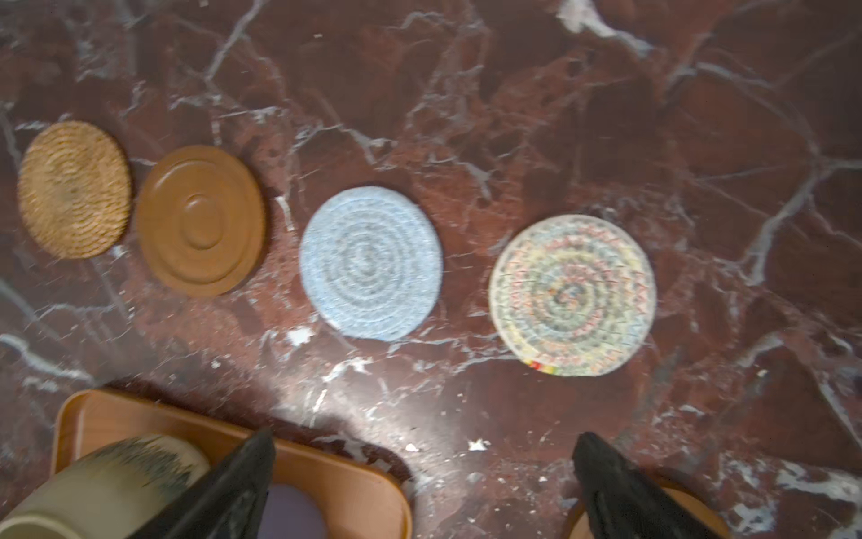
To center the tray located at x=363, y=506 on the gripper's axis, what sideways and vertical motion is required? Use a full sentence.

In the end effector's frame, pointing the fingers straight at the tray located at x=363, y=506 calls for a shift of 4.1 centimeters left and 17.1 centimeters down.

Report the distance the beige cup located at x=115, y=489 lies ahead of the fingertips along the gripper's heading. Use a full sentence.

The beige cup located at x=115, y=489 lies ahead of the gripper tips, along the gripper axis, by 4.9 centimeters.

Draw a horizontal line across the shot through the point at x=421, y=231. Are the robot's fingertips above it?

No.

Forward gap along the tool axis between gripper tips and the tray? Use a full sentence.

The gripper's remaining advance to be level with the tray is 7.3 centimeters.

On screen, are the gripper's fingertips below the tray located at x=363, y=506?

No.

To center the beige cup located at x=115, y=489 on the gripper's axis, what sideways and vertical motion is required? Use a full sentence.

To center the beige cup located at x=115, y=489 on the tool axis, the gripper moves 18.4 centimeters left and 10.6 centimeters down.

